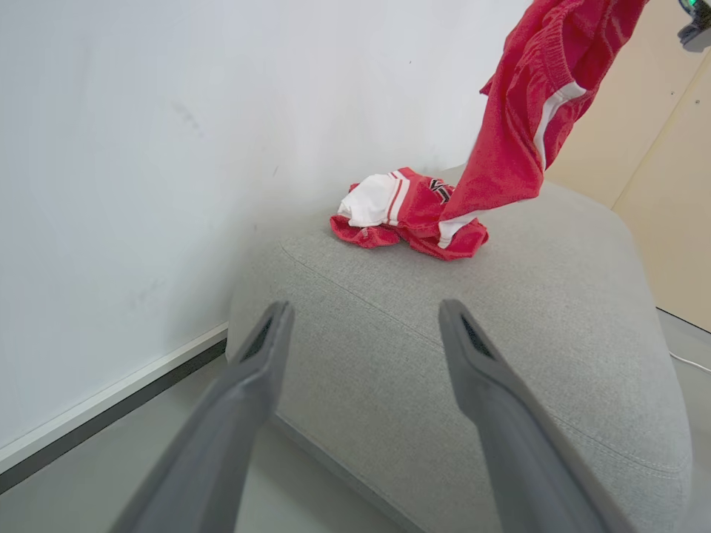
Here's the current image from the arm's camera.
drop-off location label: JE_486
Query: Need depth of the point at (475, 39) from the camera. Reply in plain English.
Result: Maybe 1023 millimeters.
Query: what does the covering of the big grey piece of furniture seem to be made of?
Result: it looks like a woven fabric.
Query: Is the separation between the point at (12, 266) and the camera under 600 millimeters? True or false?
Result: True
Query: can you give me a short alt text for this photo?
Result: a gripper's view of red and white clothing at a grey upholstered seat by a white wall.
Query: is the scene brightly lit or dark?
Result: brightly lit
Query: Ranking the point at (112, 470) and the grey seat located at (564, 336) by distance from the camera, which comes out farther? Reply in plain English.
Result: The point at (112, 470) lies farther out.
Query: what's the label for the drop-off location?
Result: the drop-off location label is JE_486.
